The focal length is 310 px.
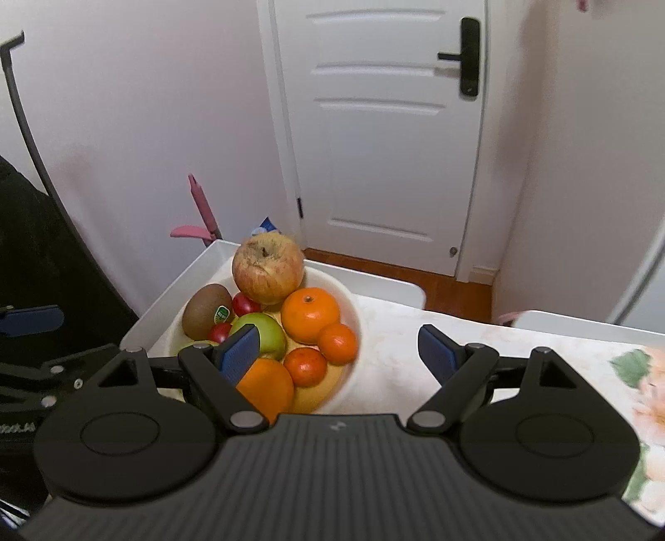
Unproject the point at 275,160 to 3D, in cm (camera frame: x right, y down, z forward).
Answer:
(-26.0, -41.7, 127.1)

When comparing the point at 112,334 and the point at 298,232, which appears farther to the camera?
the point at 298,232

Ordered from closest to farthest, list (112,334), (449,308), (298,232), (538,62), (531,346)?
(531,346), (112,334), (538,62), (449,308), (298,232)

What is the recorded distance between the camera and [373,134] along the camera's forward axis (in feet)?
3.576

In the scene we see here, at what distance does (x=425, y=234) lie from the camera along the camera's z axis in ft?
4.223

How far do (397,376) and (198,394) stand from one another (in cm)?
23.3

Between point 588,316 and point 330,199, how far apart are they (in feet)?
3.731

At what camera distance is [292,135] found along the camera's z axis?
3.982 ft

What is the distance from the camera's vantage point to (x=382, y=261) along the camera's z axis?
4.873ft

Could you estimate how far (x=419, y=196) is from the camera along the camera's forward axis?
1.182m

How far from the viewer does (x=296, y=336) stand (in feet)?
0.928

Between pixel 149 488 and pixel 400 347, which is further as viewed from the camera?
pixel 400 347

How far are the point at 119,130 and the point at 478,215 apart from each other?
123.2cm

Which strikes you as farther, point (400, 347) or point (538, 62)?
point (538, 62)

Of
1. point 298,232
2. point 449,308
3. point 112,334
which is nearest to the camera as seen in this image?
point 112,334

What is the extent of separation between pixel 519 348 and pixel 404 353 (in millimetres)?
124

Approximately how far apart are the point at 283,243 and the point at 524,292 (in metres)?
0.795

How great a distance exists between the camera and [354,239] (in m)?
1.459

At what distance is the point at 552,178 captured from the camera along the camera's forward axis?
0.646m

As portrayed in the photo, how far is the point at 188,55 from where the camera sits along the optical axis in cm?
69.9

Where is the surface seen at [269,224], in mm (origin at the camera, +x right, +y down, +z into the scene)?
(-290, -143, 1323)

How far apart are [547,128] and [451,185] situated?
1.501 feet

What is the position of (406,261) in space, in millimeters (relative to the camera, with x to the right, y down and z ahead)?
(329, 19, 1430)
